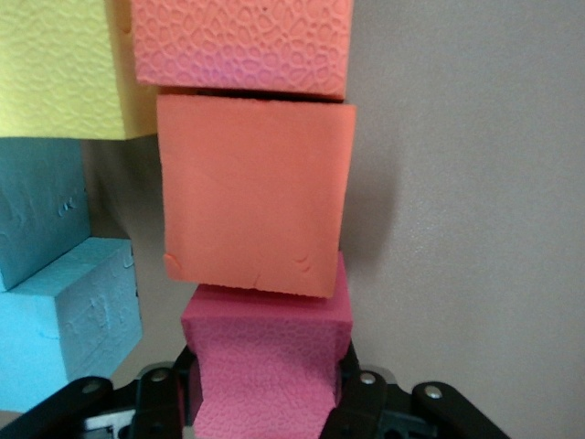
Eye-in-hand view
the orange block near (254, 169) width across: 6 cm
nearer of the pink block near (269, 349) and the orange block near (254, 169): the orange block
